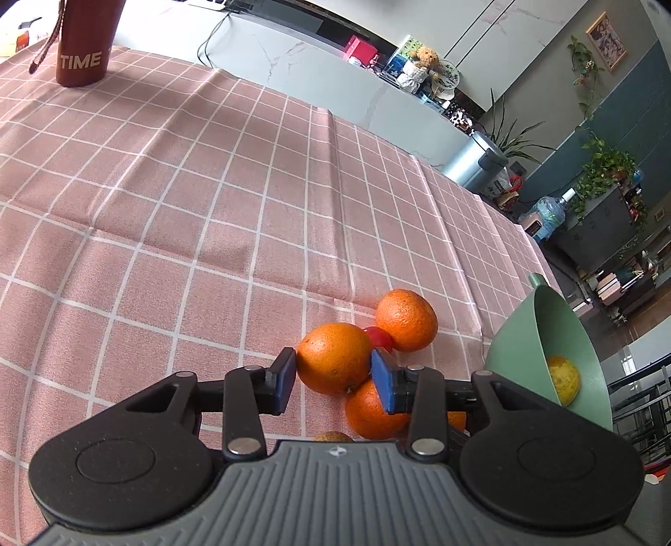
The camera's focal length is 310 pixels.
Input: What distance separates the spot at pixel column 274, row 333 from the camera?
Output: about 19 centimeters
Input: Is the spot at pixel column 552, row 75 nearer to the point the photo was taken from than the spot at pixel column 200, row 104? (Y/N)
Output: N
Input: Estimate depth: the spot at pixel column 308, row 61.
Output: about 124 centimeters
Input: Estimate the distance from the camera to the spot at pixel column 451, row 27.
Output: about 125 centimeters
Input: Could you estimate how far the spot at pixel column 196, row 35 is from the camera?
Output: about 102 centimeters
Input: Tell me the distance from the viewpoint to the spot at pixel column 202, row 299.
Output: about 17 centimeters
Input: Checking: how far is the spot at pixel column 196, row 35 from the spot at pixel column 552, row 75?
Output: about 219 centimeters
Input: Using depth, how far is the spot at pixel column 202, row 299 from the spot at pixel column 451, row 27?
Output: about 194 centimeters
